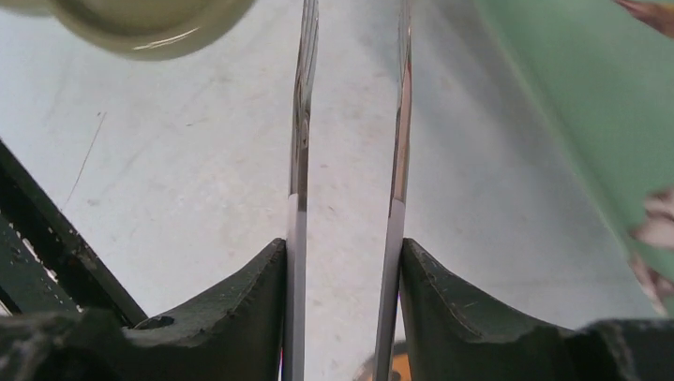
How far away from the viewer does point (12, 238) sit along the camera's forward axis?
0.29m

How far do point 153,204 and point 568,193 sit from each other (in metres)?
0.26

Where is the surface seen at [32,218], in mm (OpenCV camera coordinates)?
(-221, 20, 293)

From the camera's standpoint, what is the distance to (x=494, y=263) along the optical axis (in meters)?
0.23

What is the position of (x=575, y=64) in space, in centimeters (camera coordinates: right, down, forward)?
(12.8, -6.8, 21.3)

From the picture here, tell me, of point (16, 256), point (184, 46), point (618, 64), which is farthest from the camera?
point (16, 256)

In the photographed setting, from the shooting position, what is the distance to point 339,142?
24.3cm

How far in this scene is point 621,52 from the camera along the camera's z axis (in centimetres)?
20.8

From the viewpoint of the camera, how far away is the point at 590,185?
218mm

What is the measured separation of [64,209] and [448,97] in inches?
10.46

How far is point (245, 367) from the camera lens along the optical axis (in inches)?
3.35

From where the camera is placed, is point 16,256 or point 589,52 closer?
point 589,52

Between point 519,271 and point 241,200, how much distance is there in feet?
0.57

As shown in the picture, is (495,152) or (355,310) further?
(355,310)

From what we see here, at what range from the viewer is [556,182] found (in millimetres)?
222

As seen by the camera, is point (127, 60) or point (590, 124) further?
point (127, 60)

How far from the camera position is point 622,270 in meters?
0.22

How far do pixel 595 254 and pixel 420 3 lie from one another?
6.79 inches

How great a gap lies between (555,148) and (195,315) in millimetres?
211

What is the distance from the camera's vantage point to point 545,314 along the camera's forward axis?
0.745ft

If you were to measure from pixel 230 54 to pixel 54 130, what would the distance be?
0.14 metres

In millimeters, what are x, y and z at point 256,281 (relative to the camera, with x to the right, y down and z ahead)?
(-20, 23, 102)

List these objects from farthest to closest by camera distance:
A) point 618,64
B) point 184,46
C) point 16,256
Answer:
1. point 16,256
2. point 184,46
3. point 618,64
